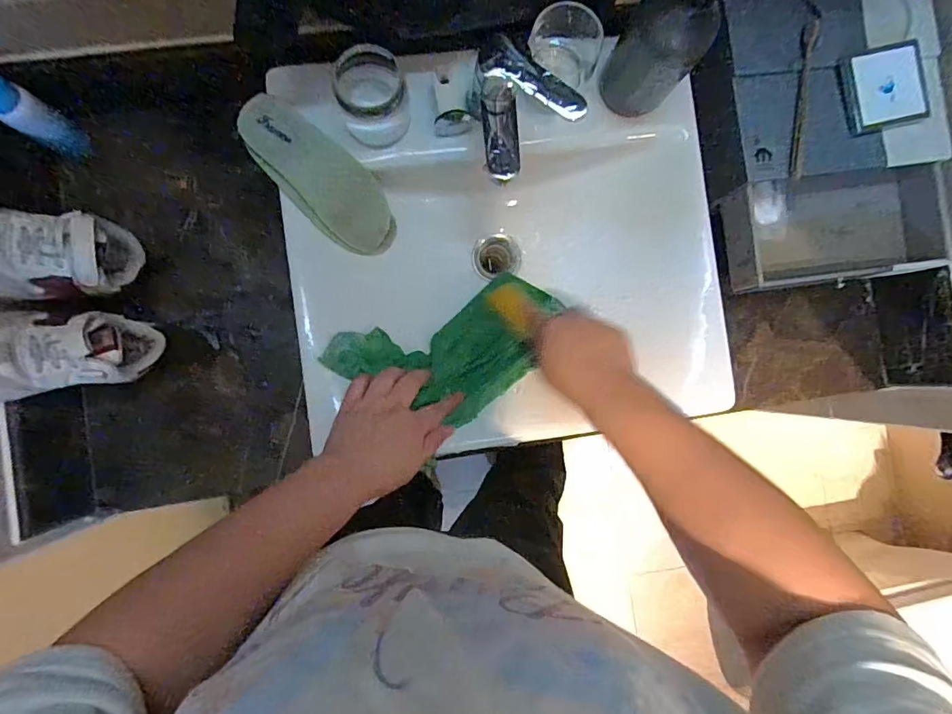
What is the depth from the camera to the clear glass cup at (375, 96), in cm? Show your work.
Opposite edges: (370, 44), (370, 148)
Actual size across the view ≈ 10.3 cm
Size in the image = 148 - 44 = 104 px
Focal length ≈ 500 px
Depth = focal length × actual size / size in the image = 500 × 10.3 / 104 = 49.5 cm
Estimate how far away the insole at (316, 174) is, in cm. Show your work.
Opposite edges: (240, 110), (391, 243)
Actual size across the view ≈ 21.4 cm
Size in the image = √((391 - 240)² + (243 - 110)²) = 201 px
Depth = focal length × actual size / size in the image = 500 × 21.4 / 201 = 53.2 cm
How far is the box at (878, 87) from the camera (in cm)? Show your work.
Opposite edges: (842, 98), (924, 78)
Actual size across the view ≈ 9.2 cm
Size in the image = √((924 - 842)² + (98 - 78)²) = 84 px
Depth = focal length × actual size / size in the image = 500 × 9.2 / 84 = 54.8 cm
